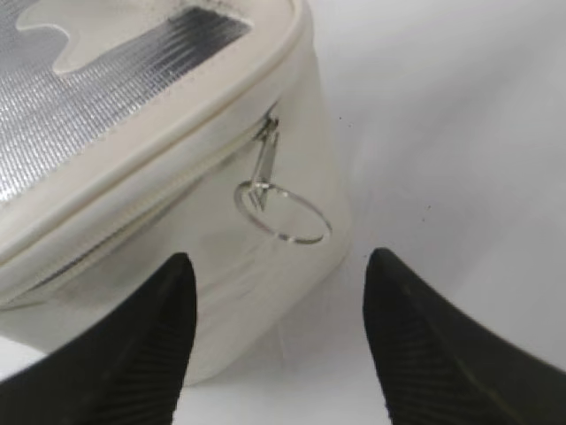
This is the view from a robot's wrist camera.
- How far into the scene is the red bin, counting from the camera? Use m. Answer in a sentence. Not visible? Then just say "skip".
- skip
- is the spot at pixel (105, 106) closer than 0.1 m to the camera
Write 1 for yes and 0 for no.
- 0
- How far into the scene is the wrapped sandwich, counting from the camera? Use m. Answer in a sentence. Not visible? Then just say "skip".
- skip
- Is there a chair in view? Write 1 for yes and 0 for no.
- 0
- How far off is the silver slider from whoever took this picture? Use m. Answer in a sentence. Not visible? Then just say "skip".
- I'd estimate 0.137 m.
